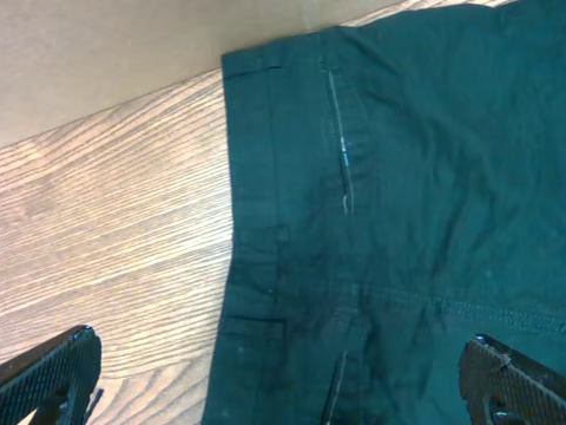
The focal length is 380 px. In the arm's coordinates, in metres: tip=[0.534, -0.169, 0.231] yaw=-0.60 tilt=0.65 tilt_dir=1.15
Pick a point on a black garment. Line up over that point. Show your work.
Black garment: pixel (445, 129)
Spot straight below the gripper: (319, 305)
Error right in the picture ≈ 0.108 m
Error up in the picture ≈ 0.147 m
Picture right, in the arm's axes = (cos(yaw), sin(yaw)) = (cos(-0.60), sin(-0.60)) = (0.825, -0.565)
Picture up, in the arm's axes = (-sin(yaw), cos(yaw)) = (0.565, 0.825)
Move = error right × picture right + error up × picture up = 0.108 × (0.825, -0.565) + 0.147 × (0.565, 0.825) = (0.172, 0.060) m
Goal = tip + move = (0.534, -0.169) + (0.172, 0.060) = (0.706, -0.109) m
Distance to move = √(0.172² + 0.060²) = 0.182 m
Already lined up (within 0.02 m)? 0.182 ≥ 0.02, so no
